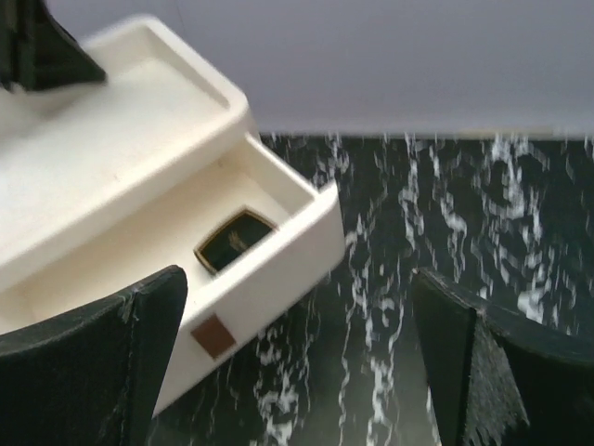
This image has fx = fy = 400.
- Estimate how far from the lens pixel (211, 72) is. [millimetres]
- Maybe 367 mm.
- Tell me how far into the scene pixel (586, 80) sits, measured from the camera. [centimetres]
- Maybe 53.5 cm.
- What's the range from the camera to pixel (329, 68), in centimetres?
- Maybe 61.7 cm.
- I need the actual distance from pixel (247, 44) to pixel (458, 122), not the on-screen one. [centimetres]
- They're about 35.2 cm apart.
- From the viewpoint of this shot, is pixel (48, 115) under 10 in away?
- no
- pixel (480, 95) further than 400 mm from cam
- yes
